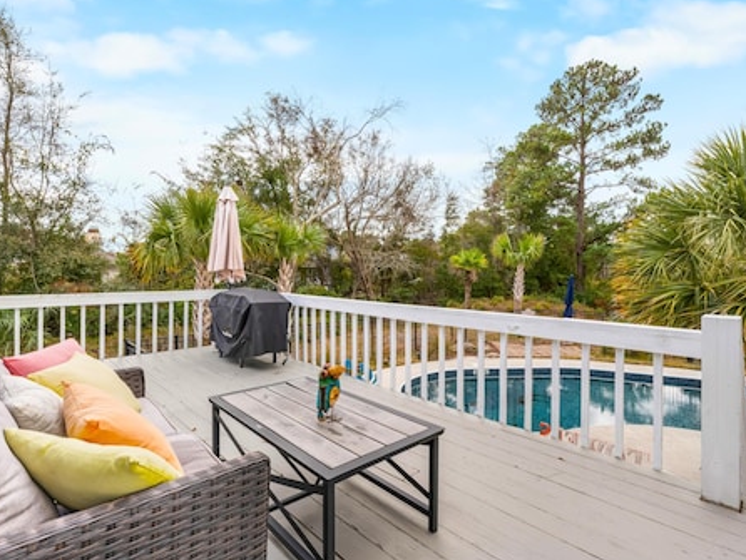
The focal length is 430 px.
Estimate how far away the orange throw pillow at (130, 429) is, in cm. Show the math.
Edge pixels: (65, 386), (182, 474)
Actual size ≈ 46.7 cm
Size in the image = √((182 − 65)² + (474 − 386)²) = 146 px
Depth = focal length × actual size ÷ size in the image = 430 × 46.7 ÷ 146 = 137.5 cm
